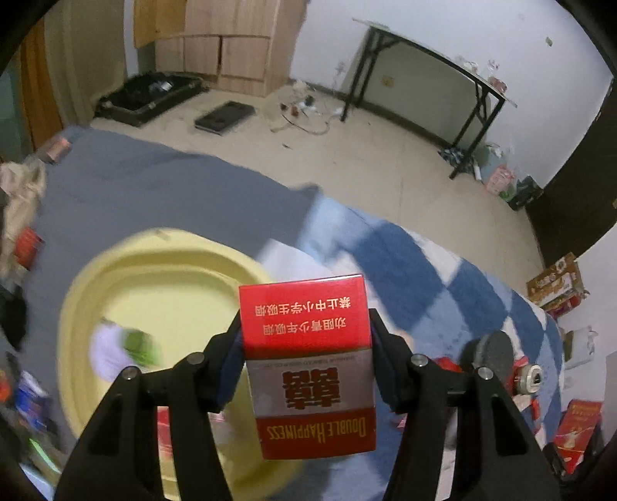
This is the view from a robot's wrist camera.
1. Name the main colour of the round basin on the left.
The round basin is pale yellow.
2. Can you tell how far the yellow tray at pixel (162, 270) is from the camera?
~0.210 meters.
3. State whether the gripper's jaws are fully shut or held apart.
The gripper is open, with its jaws held apart around a box.
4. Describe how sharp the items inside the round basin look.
Blurry and out of focus
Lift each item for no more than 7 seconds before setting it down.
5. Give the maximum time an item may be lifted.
7 seconds
